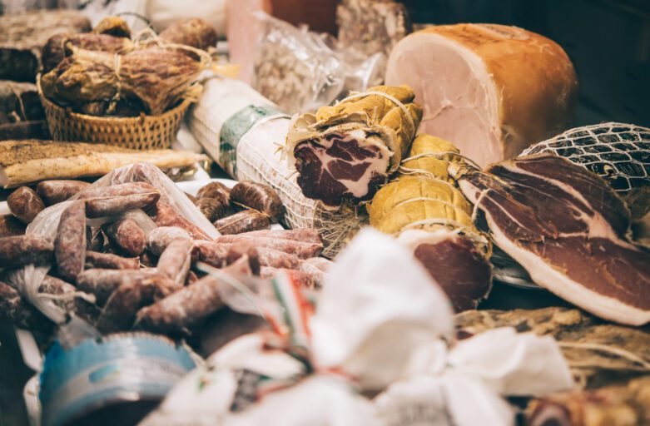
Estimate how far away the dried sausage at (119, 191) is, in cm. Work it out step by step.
Opposite edges: (80, 192), (158, 190)
Real size ≈ 8.5 cm
Size in pixels = √((158 − 80)² + (192 − 190)²) = 78 px
Focal length ≈ 1070 px
Depth = focal length × real size ÷ size in pixels = 1070 × 8.5 ÷ 78 = 116.6 cm
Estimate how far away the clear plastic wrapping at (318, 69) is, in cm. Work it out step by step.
Opposite edges: (257, 40), (381, 81)
Real size ≈ 19.9 cm
Size in pixels = √((381 − 257)² + (81 − 40)²) = 131 px
Depth = focal length × real size ÷ size in pixels = 1070 × 19.9 ÷ 131 = 162.5 cm
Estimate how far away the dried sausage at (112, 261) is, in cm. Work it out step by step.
Opposite edges: (85, 258), (140, 266)
Real size ≈ 5.5 cm
Size in pixels = √((140 − 85)² + (266 − 258)²) = 56 px
Depth = focal length × real size ÷ size in pixels = 1070 × 5.5 ÷ 56 = 105.1 cm
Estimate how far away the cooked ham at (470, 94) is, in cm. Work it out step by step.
Opposite edges: (384, 82), (578, 82)
Real size ≈ 24.0 cm
Size in pixels = 578 − 384 = 194 px
Depth = focal length × real size ÷ size in pixels = 1070 × 24.0 ÷ 194 = 132.4 cm
